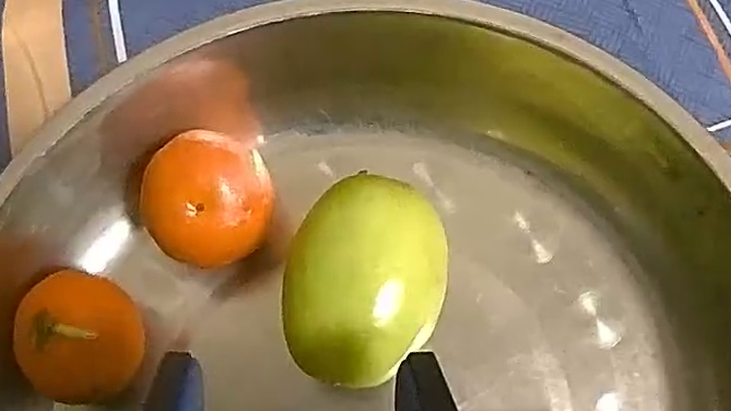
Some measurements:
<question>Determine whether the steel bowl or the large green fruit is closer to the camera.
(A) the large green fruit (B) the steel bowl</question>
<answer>(A)</answer>
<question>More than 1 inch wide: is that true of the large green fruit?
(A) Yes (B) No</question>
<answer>(A)</answer>
